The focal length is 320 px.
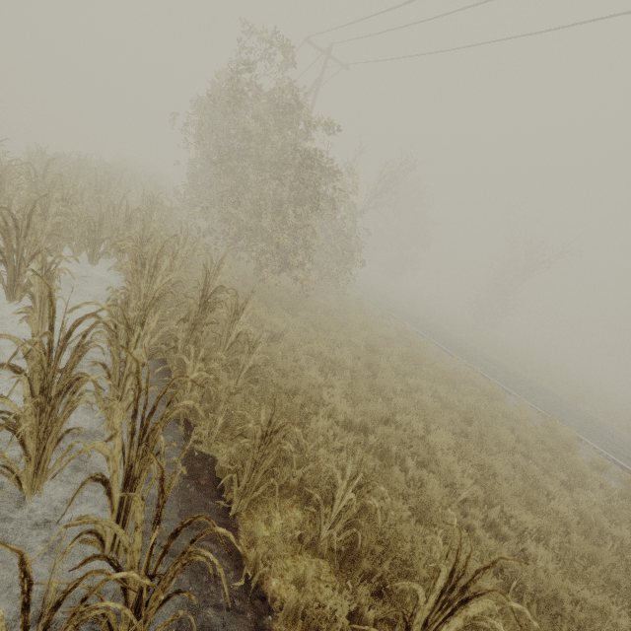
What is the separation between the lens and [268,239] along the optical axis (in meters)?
11.5

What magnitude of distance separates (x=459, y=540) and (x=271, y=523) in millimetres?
2009

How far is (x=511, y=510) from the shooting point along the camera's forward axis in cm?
498

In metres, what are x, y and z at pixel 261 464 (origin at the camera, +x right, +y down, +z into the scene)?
(-0.55, 1.54, 3.25)

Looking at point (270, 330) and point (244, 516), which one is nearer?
point (244, 516)

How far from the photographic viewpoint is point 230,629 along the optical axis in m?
2.53

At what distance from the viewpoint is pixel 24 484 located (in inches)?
101

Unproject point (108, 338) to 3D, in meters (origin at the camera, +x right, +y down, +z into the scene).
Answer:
(-2.13, 0.24, 3.25)

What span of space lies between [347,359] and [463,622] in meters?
5.83

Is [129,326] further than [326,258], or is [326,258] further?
[326,258]

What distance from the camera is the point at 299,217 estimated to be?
10.5 metres

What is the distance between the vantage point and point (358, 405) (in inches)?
230

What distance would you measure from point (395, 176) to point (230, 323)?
620 inches

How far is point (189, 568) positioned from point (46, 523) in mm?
1293

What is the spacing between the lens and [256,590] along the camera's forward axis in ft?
9.25

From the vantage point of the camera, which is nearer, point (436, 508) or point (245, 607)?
point (245, 607)

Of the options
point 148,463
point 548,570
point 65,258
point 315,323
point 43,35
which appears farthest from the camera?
point 43,35

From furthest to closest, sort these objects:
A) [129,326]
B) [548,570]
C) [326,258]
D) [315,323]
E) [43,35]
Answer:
[43,35] > [326,258] > [315,323] > [548,570] > [129,326]

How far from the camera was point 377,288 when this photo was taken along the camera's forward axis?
32.8 metres

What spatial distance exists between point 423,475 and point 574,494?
437 cm

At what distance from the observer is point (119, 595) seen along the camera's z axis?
2.47 metres

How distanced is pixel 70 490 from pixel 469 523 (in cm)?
506
